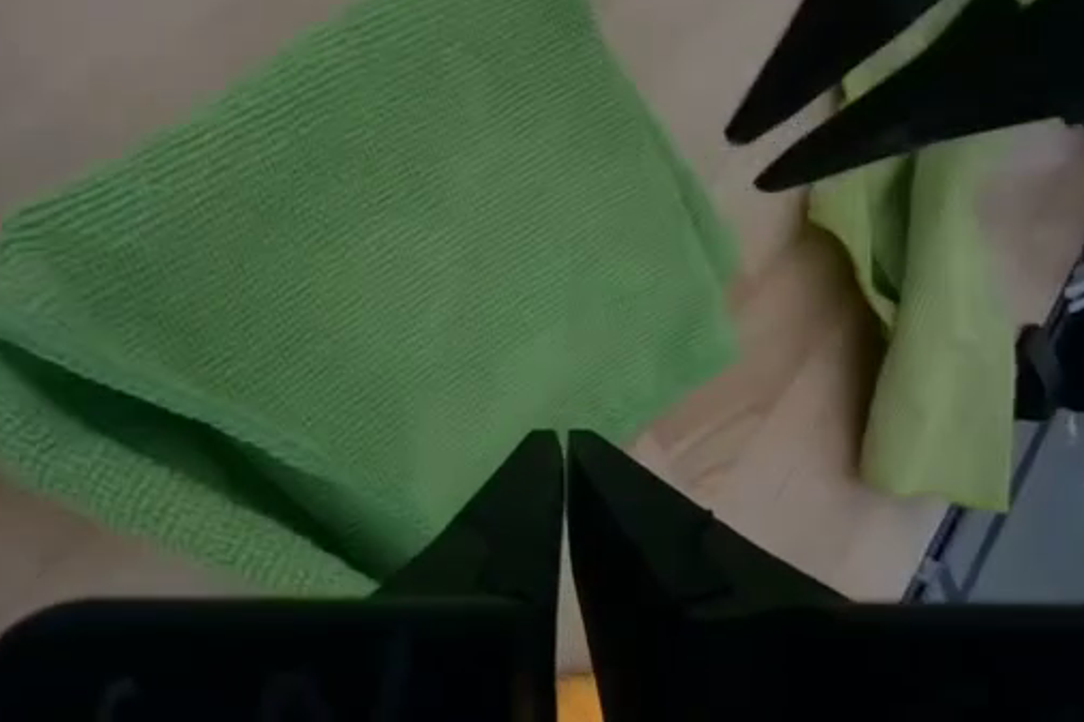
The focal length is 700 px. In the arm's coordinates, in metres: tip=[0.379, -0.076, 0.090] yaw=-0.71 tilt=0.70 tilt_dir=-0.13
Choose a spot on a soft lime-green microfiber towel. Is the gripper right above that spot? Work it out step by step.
Soft lime-green microfiber towel: at (393, 271)
Going straight down, the gripper lands at: (365, 425)
Offset right in the image ≈ 0.008 m
Offset up in the image ≈ 0.040 m
Image right, in the arm's axes = (cos(yaw), sin(yaw)) = (cos(-0.71), sin(-0.71)) = (0.758, -0.652)
Image up, in the arm's axes = (-sin(yaw), cos(yaw)) = (0.652, 0.758)
Move = offset right × image right + offset up × image up = 0.008 × (0.758, -0.652) + 0.040 × (0.652, 0.758) = (0.032, 0.025) m
Goal = tip + move = (0.379, -0.076) + (0.032, 0.025) = (0.411, -0.051) m
Length of the move = √(0.032² + 0.025²) = 0.041 m
Lined up (within 0.02 m)? 0.041 ≥ 0.02, so no
